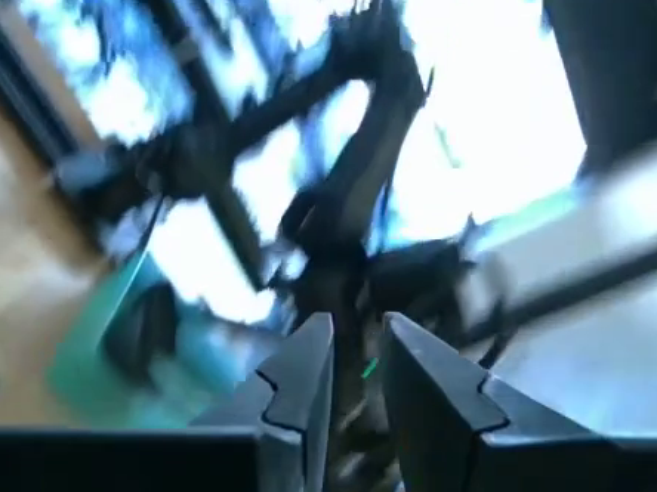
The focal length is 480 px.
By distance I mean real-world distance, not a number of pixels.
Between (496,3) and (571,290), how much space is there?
3123 mm

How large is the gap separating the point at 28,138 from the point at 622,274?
71.2cm

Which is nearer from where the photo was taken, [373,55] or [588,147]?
[373,55]

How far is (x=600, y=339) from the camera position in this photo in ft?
10.711

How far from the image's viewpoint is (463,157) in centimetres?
352.7

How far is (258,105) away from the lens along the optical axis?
21.44 inches

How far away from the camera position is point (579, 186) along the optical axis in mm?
3433

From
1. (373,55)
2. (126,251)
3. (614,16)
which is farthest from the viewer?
(614,16)

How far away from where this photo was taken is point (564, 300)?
60.3 cm

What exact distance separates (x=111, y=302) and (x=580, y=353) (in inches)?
137.26

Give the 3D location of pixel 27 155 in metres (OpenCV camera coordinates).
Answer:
(-0.333, -0.100, 0.512)

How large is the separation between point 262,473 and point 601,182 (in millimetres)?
3864

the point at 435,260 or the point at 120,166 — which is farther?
the point at 120,166

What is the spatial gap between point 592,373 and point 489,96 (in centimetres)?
199.6

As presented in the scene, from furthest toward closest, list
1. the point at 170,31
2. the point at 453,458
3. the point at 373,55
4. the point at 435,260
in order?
the point at 170,31 > the point at 373,55 > the point at 435,260 > the point at 453,458

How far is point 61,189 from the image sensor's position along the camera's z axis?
537mm

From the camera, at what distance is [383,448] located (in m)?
0.352

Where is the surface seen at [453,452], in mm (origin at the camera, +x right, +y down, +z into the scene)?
(17, 28, 64)

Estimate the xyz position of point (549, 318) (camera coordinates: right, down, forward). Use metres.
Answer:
(0.278, 0.091, 0.611)

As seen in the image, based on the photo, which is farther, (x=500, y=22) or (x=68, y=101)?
(x=500, y=22)

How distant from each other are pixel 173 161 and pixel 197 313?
7.48 inches

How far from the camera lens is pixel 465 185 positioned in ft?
11.810

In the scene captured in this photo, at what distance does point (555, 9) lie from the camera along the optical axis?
309.1cm
